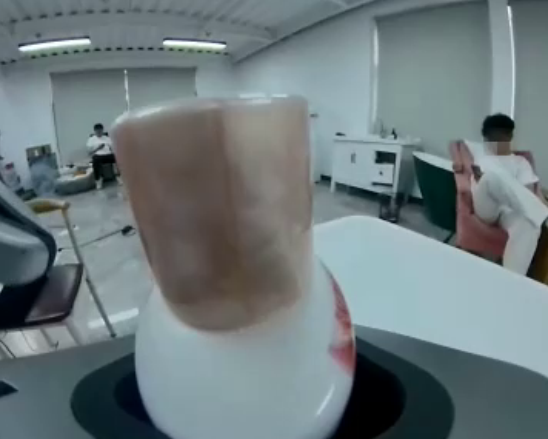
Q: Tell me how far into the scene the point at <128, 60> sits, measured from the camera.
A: The camera is 391.8 cm from the point at <128, 60>.
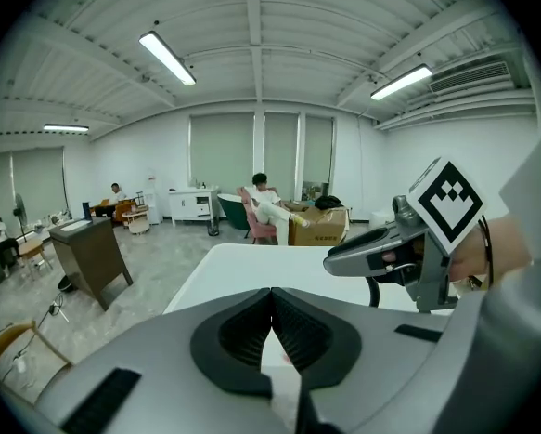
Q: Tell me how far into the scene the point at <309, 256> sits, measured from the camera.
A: The camera is 89.9 cm from the point at <309, 256>.
